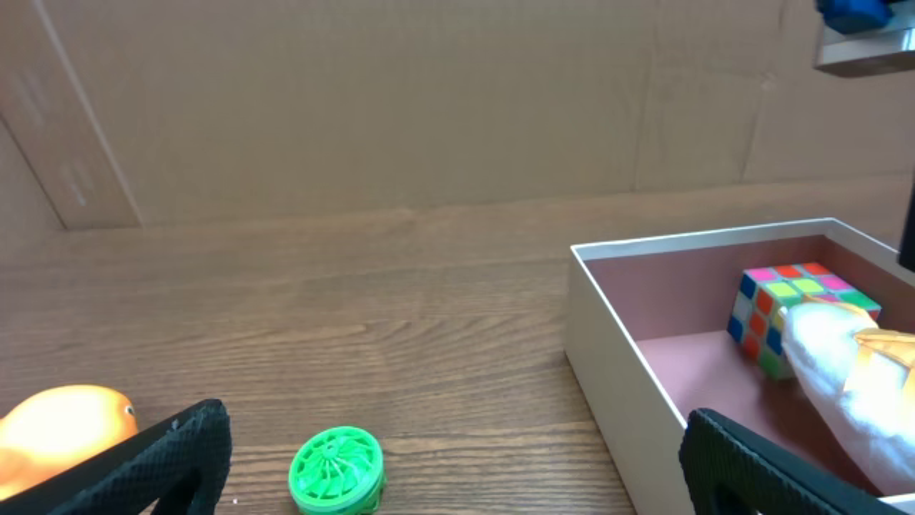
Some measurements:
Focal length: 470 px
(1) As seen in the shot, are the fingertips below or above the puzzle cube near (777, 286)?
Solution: below
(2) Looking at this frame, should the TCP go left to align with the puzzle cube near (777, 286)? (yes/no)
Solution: no
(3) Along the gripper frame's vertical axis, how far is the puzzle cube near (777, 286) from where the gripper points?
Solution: 8.1 centimetres down
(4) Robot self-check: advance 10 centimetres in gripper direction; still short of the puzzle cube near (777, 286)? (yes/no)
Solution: yes
